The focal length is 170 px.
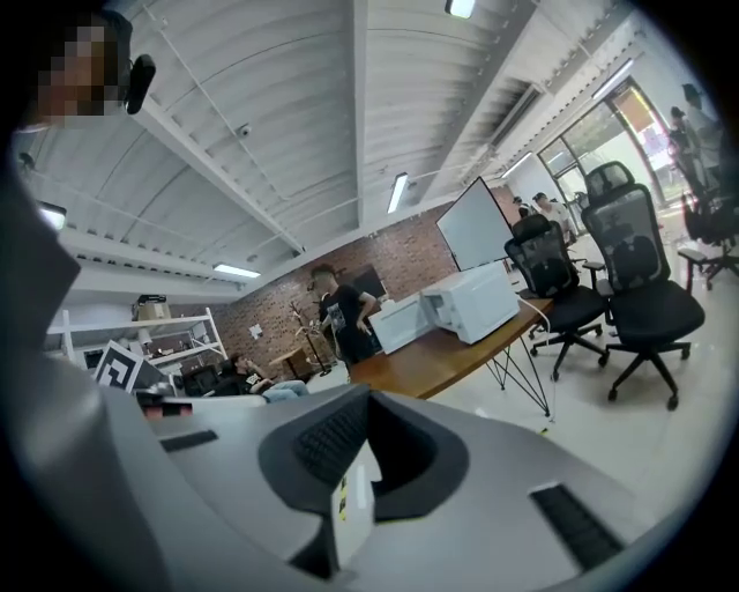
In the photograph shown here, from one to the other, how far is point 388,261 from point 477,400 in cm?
331.7

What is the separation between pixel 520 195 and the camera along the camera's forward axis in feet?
12.140

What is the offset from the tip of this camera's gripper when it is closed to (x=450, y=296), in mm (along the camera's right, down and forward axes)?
(315, -45, 518)

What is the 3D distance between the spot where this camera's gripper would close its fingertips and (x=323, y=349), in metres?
4.061

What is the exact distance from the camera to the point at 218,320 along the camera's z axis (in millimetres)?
3782

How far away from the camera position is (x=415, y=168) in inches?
113.65

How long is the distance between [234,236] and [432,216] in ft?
14.351

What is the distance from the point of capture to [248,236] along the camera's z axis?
8.469 feet

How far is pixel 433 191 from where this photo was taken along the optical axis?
3986 millimetres

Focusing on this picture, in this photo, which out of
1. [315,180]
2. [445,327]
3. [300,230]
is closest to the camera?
[445,327]

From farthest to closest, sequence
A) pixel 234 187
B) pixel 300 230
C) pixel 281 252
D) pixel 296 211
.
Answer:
pixel 281 252 > pixel 300 230 > pixel 296 211 > pixel 234 187

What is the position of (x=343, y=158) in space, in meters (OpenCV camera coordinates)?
(-0.355, -1.853, 2.026)

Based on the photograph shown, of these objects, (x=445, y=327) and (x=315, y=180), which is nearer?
(x=445, y=327)

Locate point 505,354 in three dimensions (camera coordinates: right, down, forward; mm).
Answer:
(1353, 599, 1432)

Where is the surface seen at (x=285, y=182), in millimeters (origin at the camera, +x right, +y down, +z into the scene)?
(-1101, -1479, 1938)

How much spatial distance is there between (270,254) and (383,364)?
378.6 cm

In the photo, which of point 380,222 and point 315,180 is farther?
point 380,222

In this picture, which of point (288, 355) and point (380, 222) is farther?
point (380, 222)

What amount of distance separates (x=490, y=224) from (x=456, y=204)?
55.8cm

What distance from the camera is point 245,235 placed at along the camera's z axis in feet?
8.194

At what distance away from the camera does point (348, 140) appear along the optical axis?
1741 mm

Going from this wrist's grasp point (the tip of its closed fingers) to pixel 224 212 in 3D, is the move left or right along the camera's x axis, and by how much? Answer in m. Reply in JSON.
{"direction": "left", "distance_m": 1.929}

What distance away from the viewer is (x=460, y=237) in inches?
87.06

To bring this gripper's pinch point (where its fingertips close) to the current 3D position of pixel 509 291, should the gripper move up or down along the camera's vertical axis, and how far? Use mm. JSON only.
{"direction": "up", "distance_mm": 63}

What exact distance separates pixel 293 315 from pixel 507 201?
6.547 metres

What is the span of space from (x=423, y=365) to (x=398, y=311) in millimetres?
397

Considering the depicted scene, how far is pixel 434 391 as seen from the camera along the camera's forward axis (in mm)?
505
